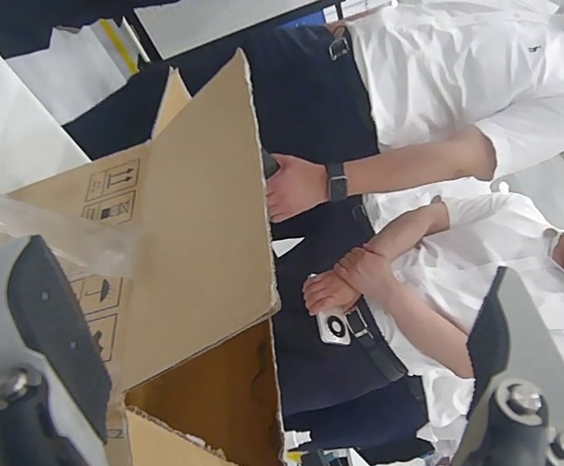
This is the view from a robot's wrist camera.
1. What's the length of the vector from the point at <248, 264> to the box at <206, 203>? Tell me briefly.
72 millimeters or so.
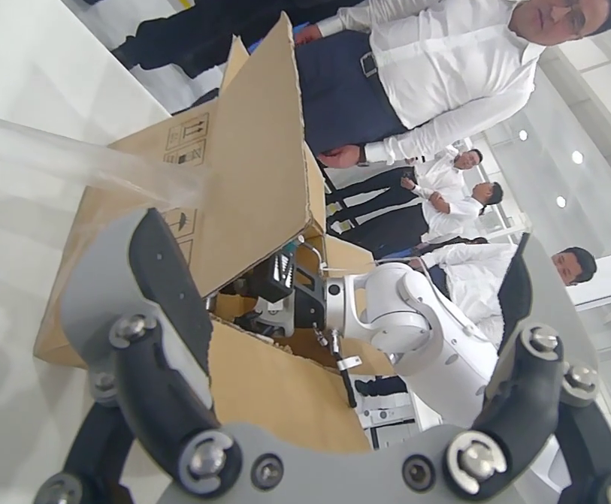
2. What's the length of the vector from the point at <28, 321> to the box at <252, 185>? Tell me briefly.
229 millimeters or so.
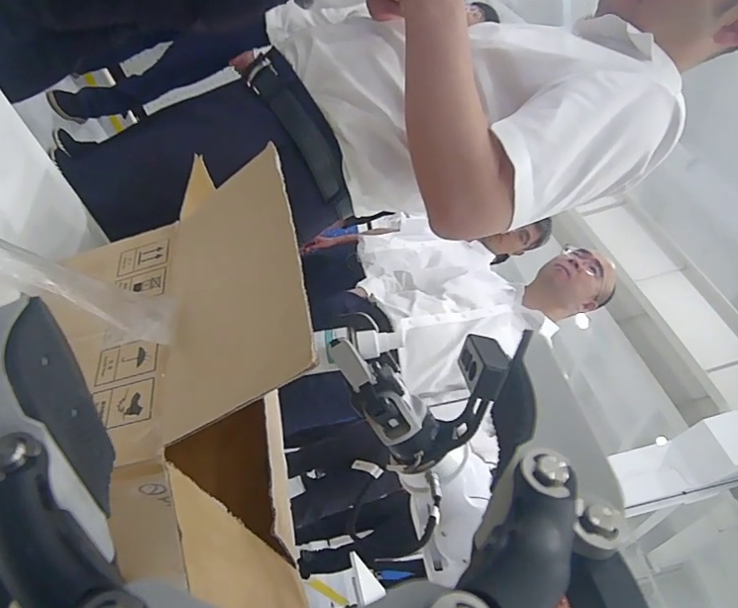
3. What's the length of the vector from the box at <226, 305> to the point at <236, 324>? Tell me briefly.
22 millimeters or so.
